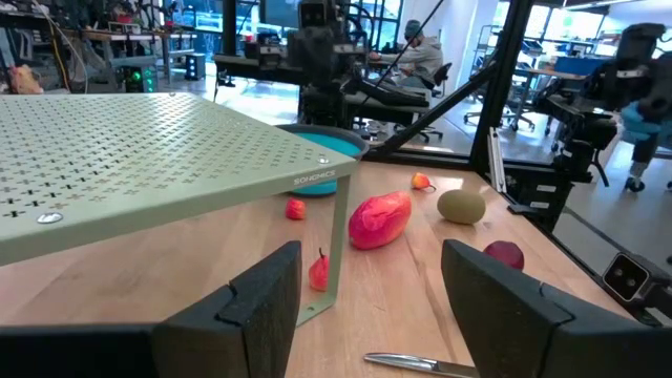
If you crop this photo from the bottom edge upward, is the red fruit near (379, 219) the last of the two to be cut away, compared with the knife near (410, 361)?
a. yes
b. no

a. yes

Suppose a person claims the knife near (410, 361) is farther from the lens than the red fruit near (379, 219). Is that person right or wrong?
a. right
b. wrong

b. wrong

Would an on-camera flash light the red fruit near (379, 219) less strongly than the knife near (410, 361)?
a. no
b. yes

b. yes

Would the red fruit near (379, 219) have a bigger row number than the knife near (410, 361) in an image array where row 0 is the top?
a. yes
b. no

b. no

